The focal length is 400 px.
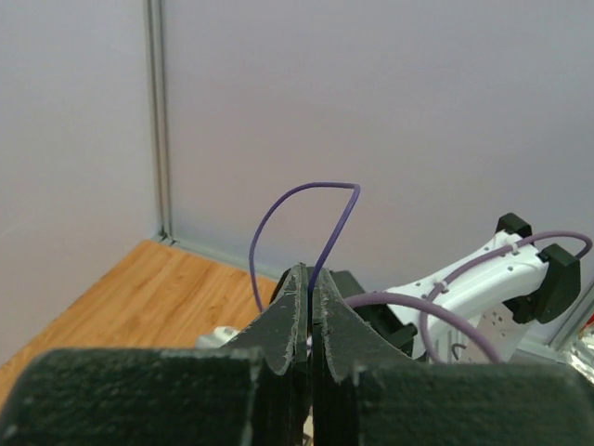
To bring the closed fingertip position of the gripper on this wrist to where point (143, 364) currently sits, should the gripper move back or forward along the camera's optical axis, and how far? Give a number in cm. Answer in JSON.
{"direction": "back", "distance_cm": 11.5}

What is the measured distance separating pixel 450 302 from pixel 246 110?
24.82 inches

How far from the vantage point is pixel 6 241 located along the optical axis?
655 millimetres

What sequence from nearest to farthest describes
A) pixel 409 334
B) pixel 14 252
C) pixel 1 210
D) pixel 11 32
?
1. pixel 409 334
2. pixel 11 32
3. pixel 1 210
4. pixel 14 252

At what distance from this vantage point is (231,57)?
82.0cm

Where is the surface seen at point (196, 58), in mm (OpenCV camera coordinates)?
(-208, -343, 844)

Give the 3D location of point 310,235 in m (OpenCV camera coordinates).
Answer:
(0.034, 0.031, 0.992)

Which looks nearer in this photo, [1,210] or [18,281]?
[1,210]

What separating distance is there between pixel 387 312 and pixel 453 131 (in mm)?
505

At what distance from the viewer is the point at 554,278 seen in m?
0.420

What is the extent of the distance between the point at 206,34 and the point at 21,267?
0.549 metres

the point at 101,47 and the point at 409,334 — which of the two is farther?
the point at 101,47

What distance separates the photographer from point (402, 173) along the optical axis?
0.837 m

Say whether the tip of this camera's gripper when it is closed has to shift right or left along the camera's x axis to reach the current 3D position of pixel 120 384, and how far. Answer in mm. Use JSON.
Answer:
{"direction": "left", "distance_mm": 19}

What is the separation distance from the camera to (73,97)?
70.2cm

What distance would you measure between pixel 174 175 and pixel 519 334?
0.829m

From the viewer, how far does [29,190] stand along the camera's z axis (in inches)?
26.42

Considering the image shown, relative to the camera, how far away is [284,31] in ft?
2.505

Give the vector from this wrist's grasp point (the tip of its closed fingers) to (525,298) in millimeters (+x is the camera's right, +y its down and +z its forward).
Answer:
(267, 71, 313)

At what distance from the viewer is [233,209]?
1.023 m

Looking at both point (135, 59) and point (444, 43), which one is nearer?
point (444, 43)

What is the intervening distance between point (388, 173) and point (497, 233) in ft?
1.350

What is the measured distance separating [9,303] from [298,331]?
78.9 centimetres

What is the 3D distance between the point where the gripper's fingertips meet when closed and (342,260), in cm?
86.1

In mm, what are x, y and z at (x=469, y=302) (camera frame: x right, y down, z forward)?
(178, 82, 406)

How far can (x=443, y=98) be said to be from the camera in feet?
2.414

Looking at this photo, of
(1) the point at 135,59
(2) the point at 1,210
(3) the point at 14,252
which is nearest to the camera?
(2) the point at 1,210
